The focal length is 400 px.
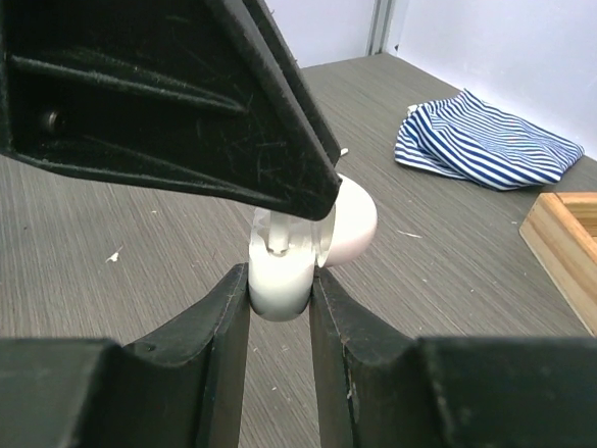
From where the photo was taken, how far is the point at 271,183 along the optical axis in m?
0.106

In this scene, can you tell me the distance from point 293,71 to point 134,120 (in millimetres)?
45

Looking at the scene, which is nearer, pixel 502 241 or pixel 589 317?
pixel 589 317

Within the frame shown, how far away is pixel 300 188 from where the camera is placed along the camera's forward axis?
107 mm

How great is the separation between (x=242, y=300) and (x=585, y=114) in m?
0.645

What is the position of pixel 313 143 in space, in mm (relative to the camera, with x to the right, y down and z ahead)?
(4, -20, 102)

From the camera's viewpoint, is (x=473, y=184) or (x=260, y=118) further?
(x=473, y=184)

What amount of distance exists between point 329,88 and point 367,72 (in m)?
0.105

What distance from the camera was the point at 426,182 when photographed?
1.595 ft

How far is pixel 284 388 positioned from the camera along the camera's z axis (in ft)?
0.945

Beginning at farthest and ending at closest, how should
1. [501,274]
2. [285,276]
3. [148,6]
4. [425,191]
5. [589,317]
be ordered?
1. [425,191]
2. [501,274]
3. [589,317]
4. [285,276]
5. [148,6]

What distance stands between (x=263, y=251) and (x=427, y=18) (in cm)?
77.9

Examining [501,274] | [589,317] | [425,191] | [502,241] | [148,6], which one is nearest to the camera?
[148,6]

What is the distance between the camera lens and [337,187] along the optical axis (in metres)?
0.111

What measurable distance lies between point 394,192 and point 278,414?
0.939 feet

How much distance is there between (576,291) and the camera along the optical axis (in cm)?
35.2

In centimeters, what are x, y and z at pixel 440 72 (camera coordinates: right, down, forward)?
(26.5, -28.3, 75.6)

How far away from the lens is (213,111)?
0.309ft

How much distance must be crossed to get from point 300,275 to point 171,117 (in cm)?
5.5

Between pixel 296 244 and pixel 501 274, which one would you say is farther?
pixel 501 274

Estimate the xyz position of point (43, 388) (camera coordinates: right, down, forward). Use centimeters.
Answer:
(-2.0, 1.3, 3.1)

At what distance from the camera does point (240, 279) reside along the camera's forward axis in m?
0.126

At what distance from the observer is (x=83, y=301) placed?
0.331 metres
